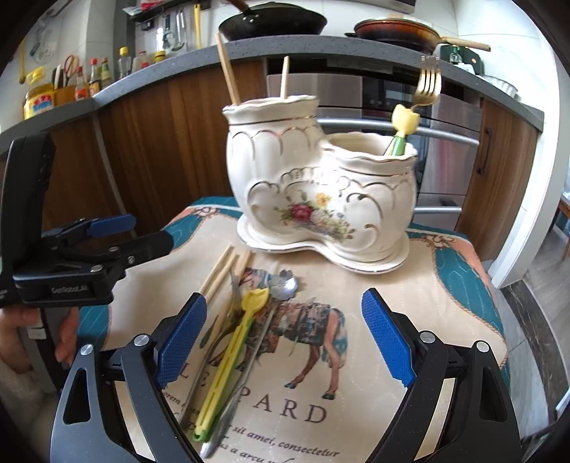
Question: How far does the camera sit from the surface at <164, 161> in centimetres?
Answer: Roughly 46cm.

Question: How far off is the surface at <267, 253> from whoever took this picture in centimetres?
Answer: Roughly 24cm.

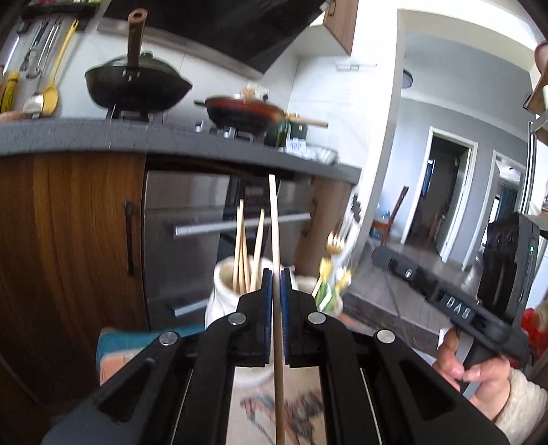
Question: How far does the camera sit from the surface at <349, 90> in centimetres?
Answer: Roughly 105cm.

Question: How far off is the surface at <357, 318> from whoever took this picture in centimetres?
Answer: Roughly 119cm.

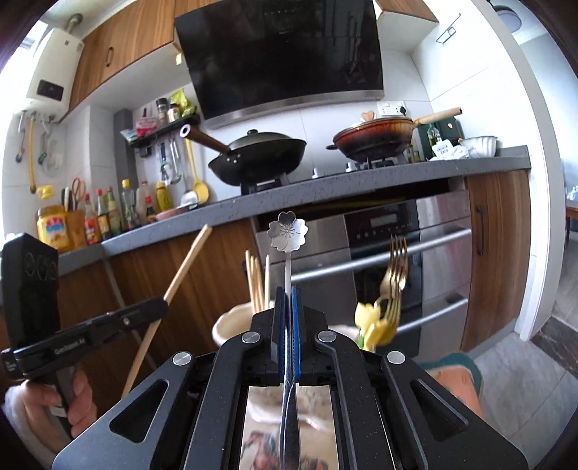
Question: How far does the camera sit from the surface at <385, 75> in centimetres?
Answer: Roughly 90cm.

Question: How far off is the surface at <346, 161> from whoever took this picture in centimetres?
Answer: Roughly 100cm.

